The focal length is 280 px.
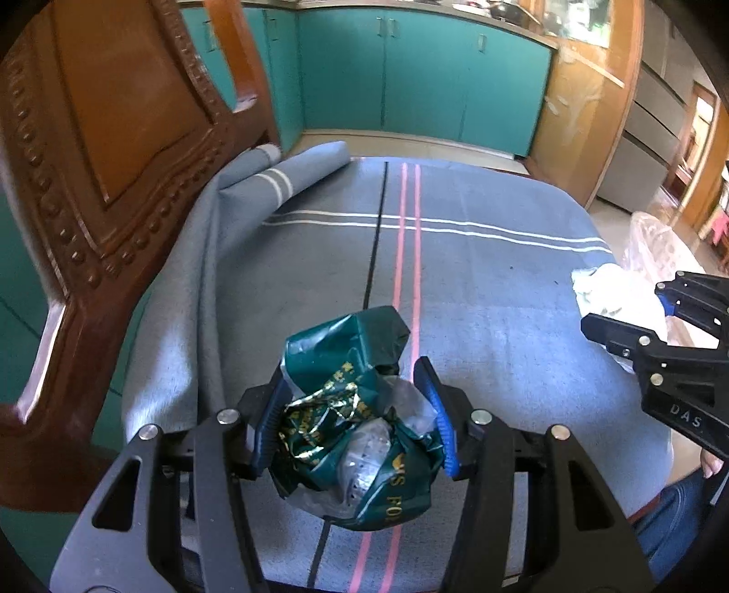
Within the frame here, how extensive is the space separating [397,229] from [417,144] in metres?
1.34

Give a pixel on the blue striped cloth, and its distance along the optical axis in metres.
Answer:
[478,283], 0.200 metres

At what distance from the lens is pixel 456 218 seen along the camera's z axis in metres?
0.25

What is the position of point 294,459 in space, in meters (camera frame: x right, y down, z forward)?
(-0.019, 0.053, 0.077)

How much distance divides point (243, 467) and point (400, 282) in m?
0.17

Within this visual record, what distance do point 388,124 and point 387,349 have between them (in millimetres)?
1517

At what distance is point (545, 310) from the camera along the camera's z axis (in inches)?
7.10

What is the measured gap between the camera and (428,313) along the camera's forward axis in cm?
18.6

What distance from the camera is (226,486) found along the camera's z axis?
4.8 cm

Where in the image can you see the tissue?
(610,292)

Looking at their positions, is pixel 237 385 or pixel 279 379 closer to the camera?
pixel 279 379

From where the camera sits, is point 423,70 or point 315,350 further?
point 423,70

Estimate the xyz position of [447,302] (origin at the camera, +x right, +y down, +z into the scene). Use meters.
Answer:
(0.067, 0.006, 0.191)

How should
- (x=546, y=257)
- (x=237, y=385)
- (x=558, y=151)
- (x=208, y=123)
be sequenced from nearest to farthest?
1. (x=237, y=385)
2. (x=208, y=123)
3. (x=546, y=257)
4. (x=558, y=151)

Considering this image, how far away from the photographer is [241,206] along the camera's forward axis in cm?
18.7

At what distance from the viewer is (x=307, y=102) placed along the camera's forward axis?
1.22 meters

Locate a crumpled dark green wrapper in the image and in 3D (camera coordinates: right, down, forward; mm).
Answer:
(351, 410), at (0, 37, 82)

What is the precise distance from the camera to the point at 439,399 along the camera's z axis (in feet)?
0.27

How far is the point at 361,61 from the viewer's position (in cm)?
101.6
